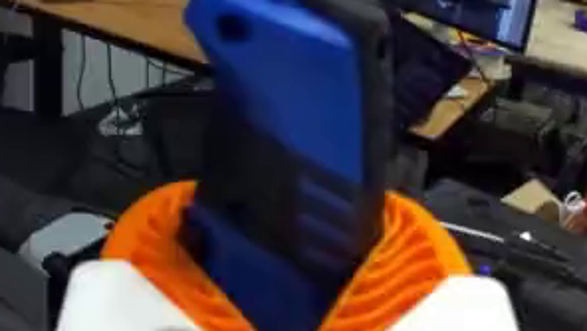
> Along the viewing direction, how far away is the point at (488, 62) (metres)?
1.72
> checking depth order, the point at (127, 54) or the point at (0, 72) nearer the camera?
point at (0, 72)
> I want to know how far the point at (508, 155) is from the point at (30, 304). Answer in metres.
2.39
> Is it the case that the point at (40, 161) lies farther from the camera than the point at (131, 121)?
no
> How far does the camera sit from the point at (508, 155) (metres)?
2.62
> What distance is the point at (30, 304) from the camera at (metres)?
0.41
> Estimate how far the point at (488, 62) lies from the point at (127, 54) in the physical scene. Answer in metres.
1.65
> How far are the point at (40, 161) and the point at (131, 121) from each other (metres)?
1.09
